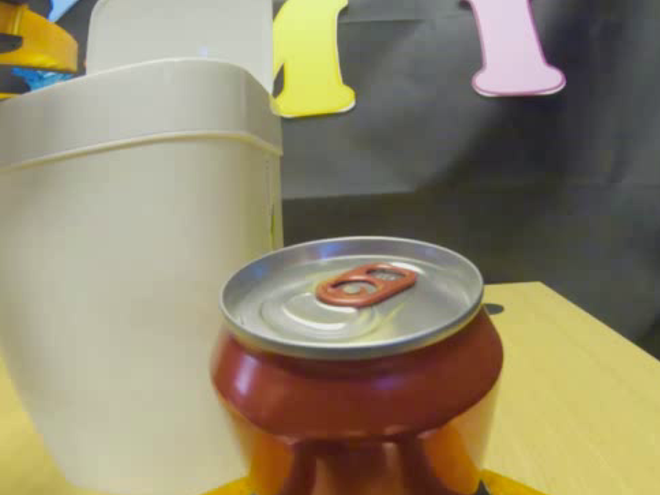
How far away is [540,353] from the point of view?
0.438 metres

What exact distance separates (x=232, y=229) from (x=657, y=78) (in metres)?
0.811

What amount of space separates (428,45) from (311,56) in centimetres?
21.5

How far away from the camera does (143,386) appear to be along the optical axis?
0.226 meters

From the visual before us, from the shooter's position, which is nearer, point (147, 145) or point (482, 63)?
point (147, 145)

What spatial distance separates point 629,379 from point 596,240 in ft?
1.395

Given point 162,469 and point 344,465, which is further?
point 162,469

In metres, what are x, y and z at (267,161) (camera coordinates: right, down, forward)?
(-0.044, -0.068, 0.296)

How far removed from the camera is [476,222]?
72.8 centimetres

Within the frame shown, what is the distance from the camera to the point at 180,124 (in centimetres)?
20.0

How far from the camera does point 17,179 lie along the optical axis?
0.649 ft

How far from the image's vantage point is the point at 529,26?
0.623m

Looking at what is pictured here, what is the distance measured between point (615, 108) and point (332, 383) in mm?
805

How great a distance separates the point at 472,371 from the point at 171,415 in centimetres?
21.5

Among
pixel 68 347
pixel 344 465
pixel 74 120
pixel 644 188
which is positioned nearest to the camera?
pixel 344 465

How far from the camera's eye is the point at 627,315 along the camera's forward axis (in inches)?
27.04

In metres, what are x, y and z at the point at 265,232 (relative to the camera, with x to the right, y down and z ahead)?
(-0.042, -0.011, 0.281)

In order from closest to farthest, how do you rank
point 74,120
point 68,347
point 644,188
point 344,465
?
1. point 344,465
2. point 74,120
3. point 68,347
4. point 644,188

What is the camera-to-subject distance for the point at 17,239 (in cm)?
20.6

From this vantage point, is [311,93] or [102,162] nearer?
[102,162]

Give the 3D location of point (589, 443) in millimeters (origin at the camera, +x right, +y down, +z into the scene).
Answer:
(197, 169, 255)

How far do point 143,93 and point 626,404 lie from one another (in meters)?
0.446

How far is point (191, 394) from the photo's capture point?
0.229 metres
